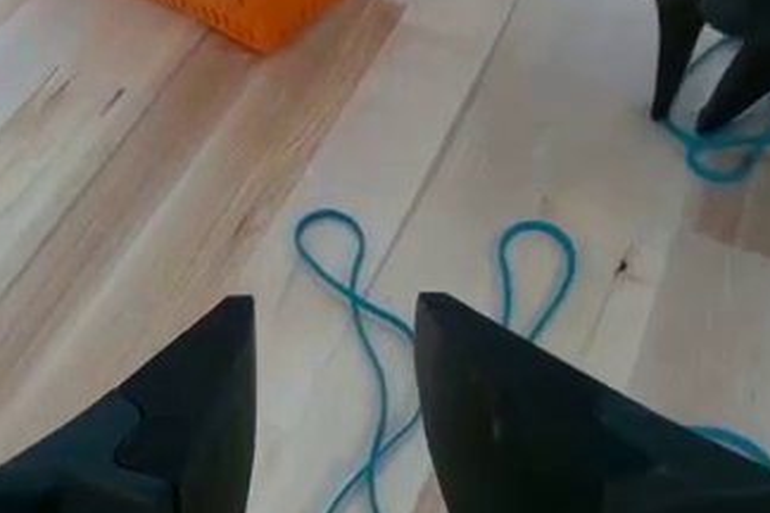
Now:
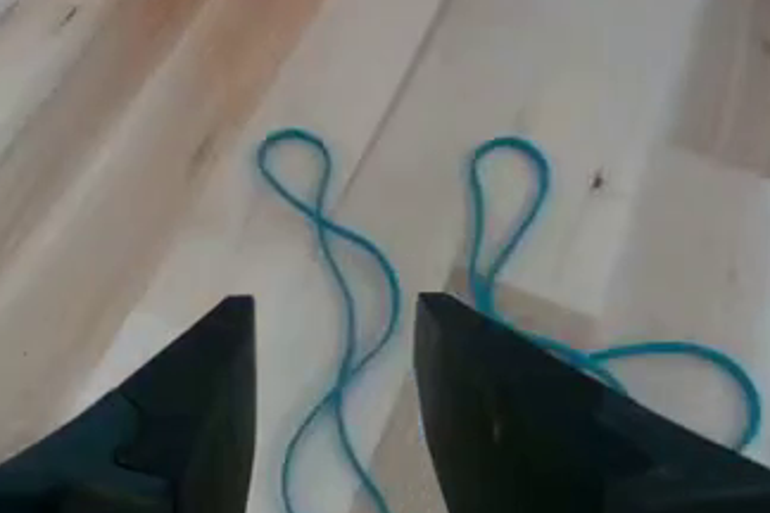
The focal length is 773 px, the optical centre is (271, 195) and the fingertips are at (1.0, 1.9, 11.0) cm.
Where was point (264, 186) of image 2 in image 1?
[301, 264]
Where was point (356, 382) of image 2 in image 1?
[388, 458]
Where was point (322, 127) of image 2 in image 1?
[356, 207]
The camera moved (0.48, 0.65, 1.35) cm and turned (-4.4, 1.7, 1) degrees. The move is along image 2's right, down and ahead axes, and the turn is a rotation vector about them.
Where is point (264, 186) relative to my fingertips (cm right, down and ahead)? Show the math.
In image 1: (301, 264)
Lens distortion: small
Without the rotation = (301, 264) rotated by (4.4, -1.7, -1) degrees = (279, 204)
Shift in y = 204 - 186 = 18 px
Pixels from centre = 204 - 195 = 9 px
Depth = (focal length * move down - pixels from centre * move ahead) / shift = (773 * 0.65 - 9 * 1.35) / 18 = (502.45 - 12.15) / 18 = 490.3 / 18 = 27.2 cm
Right of the camera = (x - centre x) * depth / focal length = (264 - 271) * 27.2 / 773 = -0.2 cm
Down from the camera = (y - centre y) * depth / focal length = (186 - 195) * 27.2 / 773 = -0.3 cm
Offset = (right, down, depth) - fingertips = (-0.2, -0.3, 27.2) - (1.0, 1.9, 11.0) = (-1.2, -2.2, 16.2) cm
Between the fingers? no
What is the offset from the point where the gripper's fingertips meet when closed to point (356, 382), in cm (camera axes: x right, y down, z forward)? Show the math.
In image 1: (388, 458)
Lens distortion: small
Without the rotation = (388, 458) rotated by (4.4, -1.7, -1) degrees = (366, 391)
Shift in x = 366 - 356 = 10 px
Pixels from centre = 366 - 271 = 95 px
Depth = (focal length * move right - pixels from centre * move ahead) / shift = (773 * 0.48 - 95 * 1.35) / 10 = (371.04 - 128.25) / 10 = 242.79 / 10 = 24.3 cm
Right of the camera = (x - centre x) * depth / focal length = (356 - 271) * 24.3 / 773 = 2.7 cm
Down from the camera = (y - centre y) * depth / focal length = (382 - 195) * 24.3 / 773 = 5.9 cm
Offset = (right, down, depth) - fingertips = (2.7, 5.9, 24.3) - (1.0, 1.9, 11.0) = (1.7, 4.0, 13.3) cm
Between the fingers? no
